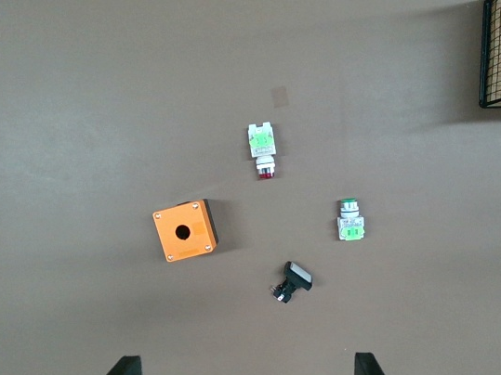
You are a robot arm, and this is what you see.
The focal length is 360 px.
the orange box, width
Answer in m. A rough figure will do. Digits only.
0.08
Quick one: depth of the orange box in m? A rough figure will do. Digits only.
0.53
